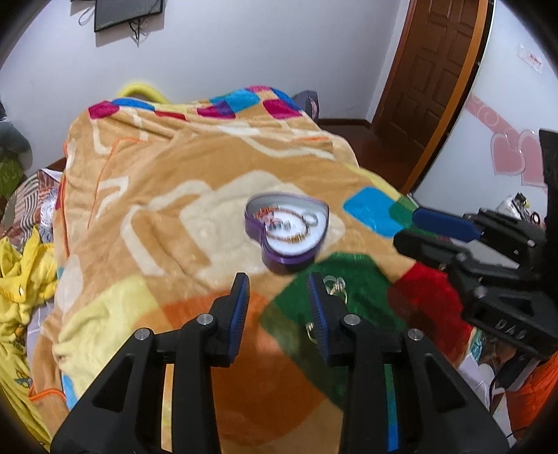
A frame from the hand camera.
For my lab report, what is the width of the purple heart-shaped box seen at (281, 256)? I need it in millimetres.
About 91 millimetres, judging by the image.
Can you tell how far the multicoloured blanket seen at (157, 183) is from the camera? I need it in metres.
Roughly 0.278 metres.
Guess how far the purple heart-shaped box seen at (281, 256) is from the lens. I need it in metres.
The depth is 0.207 metres.
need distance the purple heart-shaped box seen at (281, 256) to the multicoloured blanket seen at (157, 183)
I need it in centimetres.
Around 21.6 centimetres, point to point.
